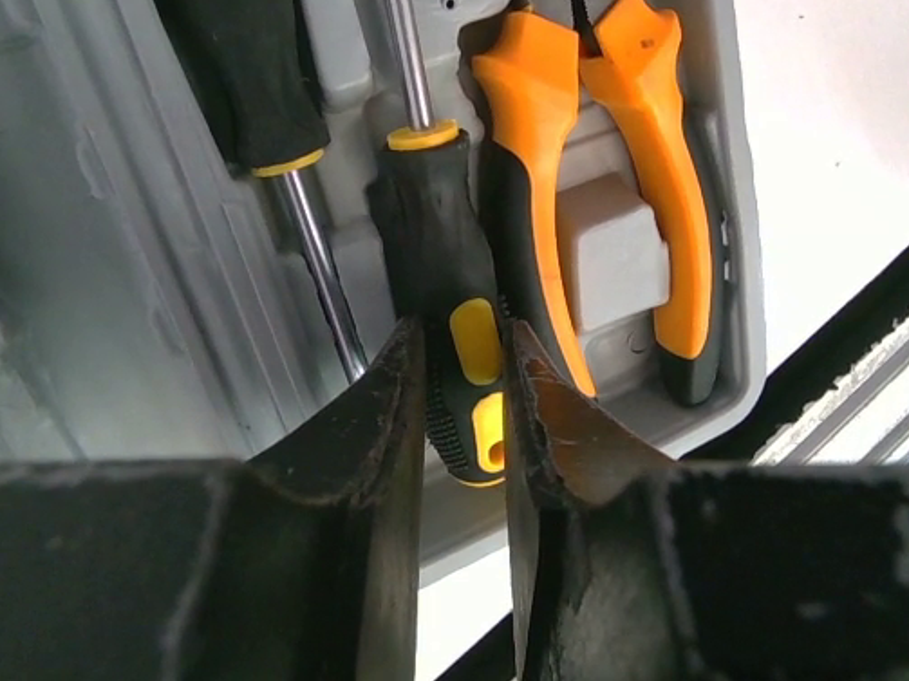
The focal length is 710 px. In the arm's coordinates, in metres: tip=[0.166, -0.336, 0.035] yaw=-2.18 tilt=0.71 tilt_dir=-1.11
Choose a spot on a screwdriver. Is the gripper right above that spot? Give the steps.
Screwdriver: pixel (440, 262)
Spot straight below the gripper: (464, 338)
Error right in the image ~ -0.008 m
Error up in the image ~ 0.019 m
Image right, in the arm's axes = (cos(yaw), sin(yaw)) = (cos(-2.18), sin(-2.18)) = (-0.572, -0.820)
Image up, in the arm's axes = (-sin(yaw), cos(yaw)) = (0.820, -0.572)
Move = error right * image right + error up * image up = -0.008 * (-0.572, -0.820) + 0.019 * (0.820, -0.572) = (0.020, -0.004) m
Target = tip + move = (0.166, -0.336) + (0.020, -0.004) = (0.186, -0.340) m
Distance to move = sqrt(0.020**2 + (-0.004)**2) = 0.02040 m
Lined up (within 0.02 m)? 0.02040 >= 0.02, so no
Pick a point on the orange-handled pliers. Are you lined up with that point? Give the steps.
Orange-handled pliers: pixel (624, 58)
Spot straight below the gripper: (464, 338)
Error right in the image ~ 0.036 m
Error up in the image ~ 0.057 m
Image right, in the arm's axes = (cos(yaw), sin(yaw)) = (cos(-2.18), sin(-2.18)) = (-0.572, -0.820)
Image up, in the arm's axes = (-sin(yaw), cos(yaw)) = (0.820, -0.572)
Move = error right * image right + error up * image up = 0.036 * (-0.572, -0.820) + 0.057 * (0.820, -0.572) = (0.026, -0.062) m
Target = tip + move = (0.166, -0.336) + (0.026, -0.062) = (0.192, -0.398) m
Distance to move = sqrt(0.026**2 + (-0.062)**2) = 0.067 m
Lined up (within 0.02 m)? 0.067 >= 0.02, so no
